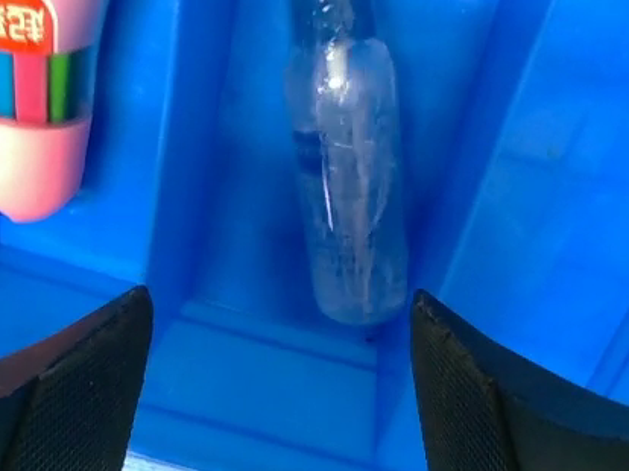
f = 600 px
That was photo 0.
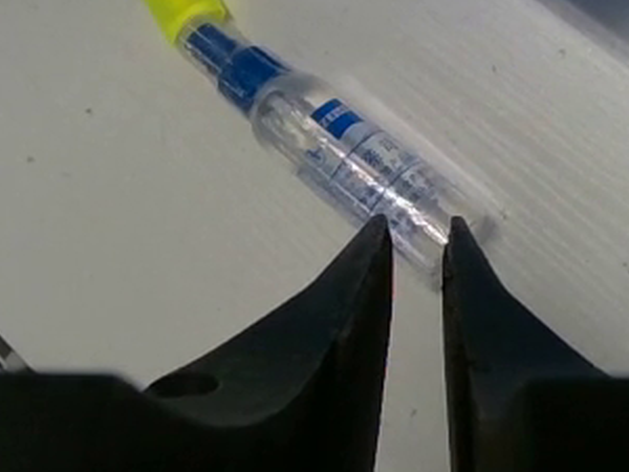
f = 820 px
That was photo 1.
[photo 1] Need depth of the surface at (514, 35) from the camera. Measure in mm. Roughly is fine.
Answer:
About 277 millimeters from the camera.
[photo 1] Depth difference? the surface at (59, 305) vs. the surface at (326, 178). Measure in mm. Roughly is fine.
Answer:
Estimated 83 millimeters.
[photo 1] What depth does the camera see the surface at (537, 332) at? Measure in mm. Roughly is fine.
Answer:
92 millimeters or so.
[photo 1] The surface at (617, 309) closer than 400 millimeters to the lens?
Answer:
yep
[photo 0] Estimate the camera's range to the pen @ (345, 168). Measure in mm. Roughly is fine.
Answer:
Depth: 178 millimeters.
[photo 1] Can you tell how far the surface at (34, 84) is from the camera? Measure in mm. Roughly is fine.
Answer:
Somewhere near 364 millimeters.
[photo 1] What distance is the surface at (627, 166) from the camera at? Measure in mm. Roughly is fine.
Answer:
265 millimeters from the camera.
